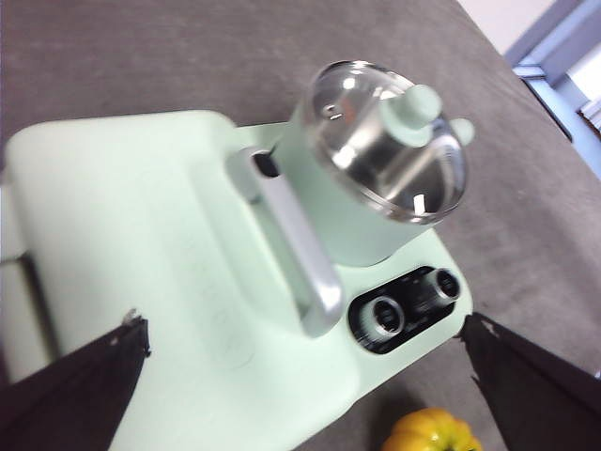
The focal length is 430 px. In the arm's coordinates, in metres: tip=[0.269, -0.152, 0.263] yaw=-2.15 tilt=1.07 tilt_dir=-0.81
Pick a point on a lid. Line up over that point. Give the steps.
Lid: at (385, 141)
Where the gripper would land: (203, 440)
Gap right in the image ≈ 0.093 m
Gap up in the image ≈ 0.197 m
Image right, in the arm's axes = (cos(yaw), sin(yaw)) = (cos(-2.15), sin(-2.15)) = (-0.547, -0.837)
Image up, in the arm's axes = (-sin(yaw), cos(yaw)) = (0.837, -0.547)
Move = gap right × image right + gap up × image up = 0.093 × (-0.547, -0.837) + 0.197 × (0.837, -0.547) = (0.114, -0.186) m
Goal = tip + move = (0.269, -0.152) + (0.114, -0.186) = (0.383, -0.338) m
Distance to move = √(0.114² + (-0.186)²) = 0.218 m
Lined up to begin with (within 0.02 m)? 0.218 ≥ 0.02, so no
